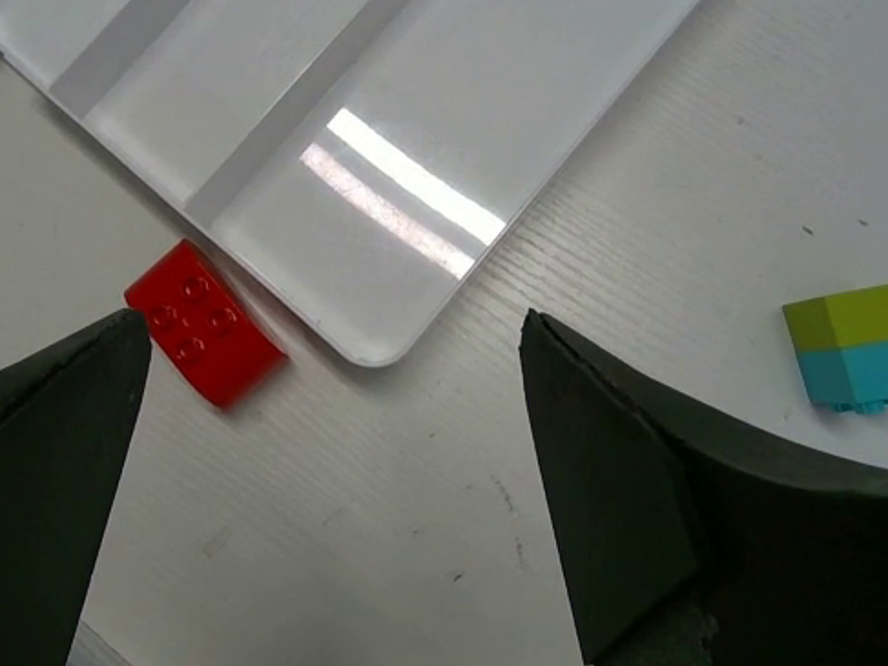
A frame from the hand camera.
Suppose the red lego seen at (206,334) is dragged straight away from the lime brick seen at (883,312). Which way does it move in the camera's view, left or right?

left

After swapping the red lego seen at (206,334) with the lime brick seen at (883,312), is the lime brick seen at (883,312) on the right or left side of the red lego seen at (206,334), as seen by the camera?

left

